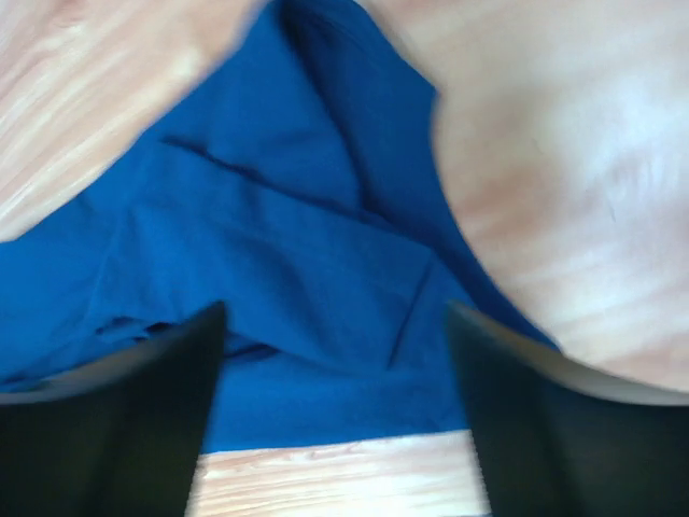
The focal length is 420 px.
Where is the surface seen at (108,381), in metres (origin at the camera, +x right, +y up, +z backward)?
(-0.044, -0.024, -0.078)

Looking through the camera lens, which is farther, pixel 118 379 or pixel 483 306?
pixel 483 306

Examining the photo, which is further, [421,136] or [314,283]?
[314,283]

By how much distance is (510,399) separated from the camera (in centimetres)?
9.6

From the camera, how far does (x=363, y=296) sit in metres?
0.217

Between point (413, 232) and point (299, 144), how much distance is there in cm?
7.1

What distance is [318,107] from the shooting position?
0.649 ft

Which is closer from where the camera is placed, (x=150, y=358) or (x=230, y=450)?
(x=150, y=358)

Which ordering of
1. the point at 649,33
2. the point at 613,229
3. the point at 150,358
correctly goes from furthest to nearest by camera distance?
1. the point at 613,229
2. the point at 649,33
3. the point at 150,358

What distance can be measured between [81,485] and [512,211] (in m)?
0.174

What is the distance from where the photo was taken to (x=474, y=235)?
7.52 inches

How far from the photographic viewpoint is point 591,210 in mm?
171

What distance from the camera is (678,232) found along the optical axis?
0.531 ft

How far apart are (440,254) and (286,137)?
0.312 ft

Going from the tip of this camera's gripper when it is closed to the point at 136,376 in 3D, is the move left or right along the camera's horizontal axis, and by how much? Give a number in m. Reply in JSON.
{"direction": "left", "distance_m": 0.040}

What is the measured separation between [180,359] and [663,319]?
0.615ft

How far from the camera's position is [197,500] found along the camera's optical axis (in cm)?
31.8

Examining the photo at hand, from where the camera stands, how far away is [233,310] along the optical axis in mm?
234

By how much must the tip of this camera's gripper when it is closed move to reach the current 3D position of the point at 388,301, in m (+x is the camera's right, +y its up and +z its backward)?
(0.026, -0.002, -0.063)

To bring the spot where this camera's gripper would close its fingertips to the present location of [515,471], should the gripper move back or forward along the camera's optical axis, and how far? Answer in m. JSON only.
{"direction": "back", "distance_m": 0.055}

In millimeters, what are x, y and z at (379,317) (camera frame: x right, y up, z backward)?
(20, -31, -215)

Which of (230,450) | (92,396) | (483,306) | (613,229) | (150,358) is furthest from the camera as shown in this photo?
(230,450)

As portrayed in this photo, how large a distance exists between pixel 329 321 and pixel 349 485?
114mm

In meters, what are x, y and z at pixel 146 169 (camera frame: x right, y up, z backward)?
(-0.112, 0.051, -0.241)

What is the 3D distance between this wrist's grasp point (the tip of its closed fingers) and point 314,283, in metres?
0.075

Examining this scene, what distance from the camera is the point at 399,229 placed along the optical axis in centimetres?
20.1
